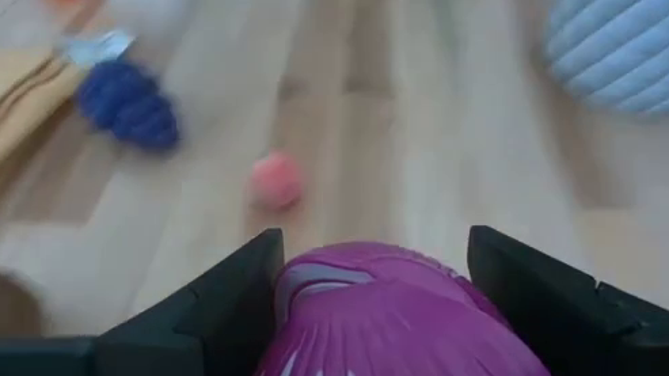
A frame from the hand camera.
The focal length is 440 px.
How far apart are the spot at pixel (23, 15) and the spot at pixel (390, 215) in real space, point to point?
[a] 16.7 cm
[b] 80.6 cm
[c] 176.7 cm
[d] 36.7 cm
[d] 36.7 cm
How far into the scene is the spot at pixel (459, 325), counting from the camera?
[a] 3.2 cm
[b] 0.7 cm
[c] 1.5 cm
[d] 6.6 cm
[d] 6.6 cm
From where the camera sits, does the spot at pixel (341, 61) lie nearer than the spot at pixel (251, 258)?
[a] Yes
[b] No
[b] No
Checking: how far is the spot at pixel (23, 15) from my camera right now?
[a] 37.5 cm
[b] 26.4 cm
[a] 37.5 cm
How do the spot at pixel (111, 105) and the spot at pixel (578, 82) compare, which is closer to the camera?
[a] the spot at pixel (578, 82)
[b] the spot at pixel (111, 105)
[b] the spot at pixel (111, 105)
